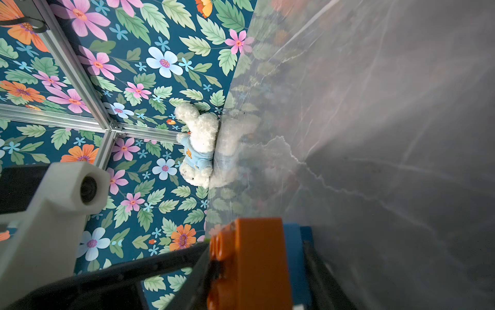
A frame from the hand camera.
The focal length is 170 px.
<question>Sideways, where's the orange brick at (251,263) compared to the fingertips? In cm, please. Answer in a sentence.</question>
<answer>To be in line with the orange brick at (251,263), the fingertips should slide 0.2 centimeters to the left.</answer>
